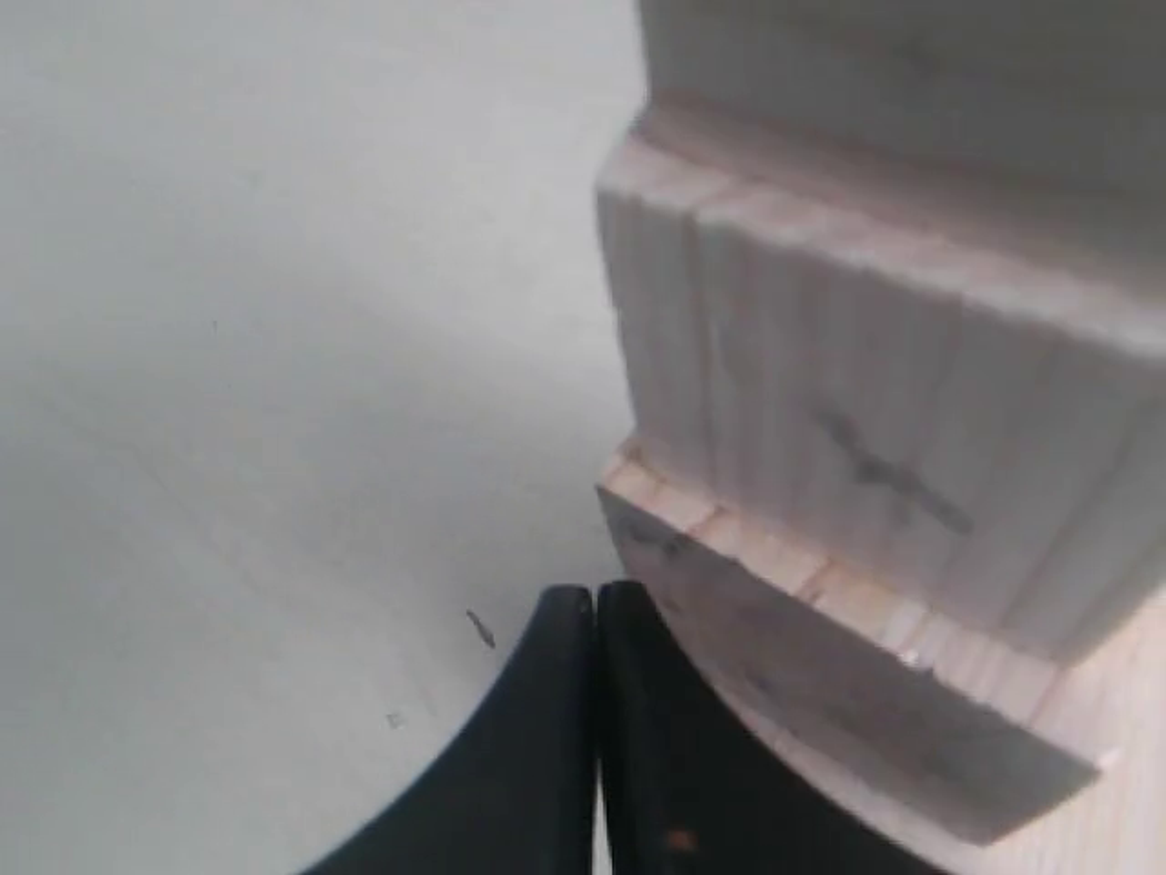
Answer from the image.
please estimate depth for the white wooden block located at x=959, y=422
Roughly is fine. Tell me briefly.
Looks like 0.07 m.

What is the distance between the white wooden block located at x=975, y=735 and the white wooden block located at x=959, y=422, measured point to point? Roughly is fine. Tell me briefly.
Estimated: 0.05 m.

